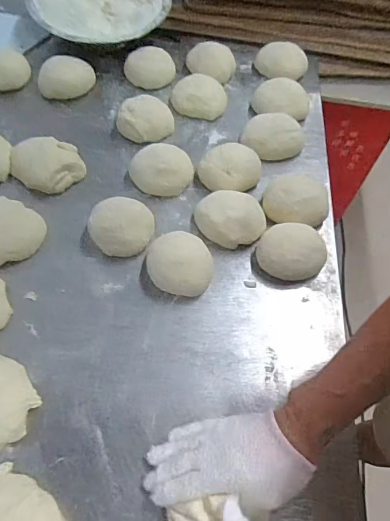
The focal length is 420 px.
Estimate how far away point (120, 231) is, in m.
0.581
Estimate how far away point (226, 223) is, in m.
0.604
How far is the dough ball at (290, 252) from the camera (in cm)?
59.5
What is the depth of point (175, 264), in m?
0.564
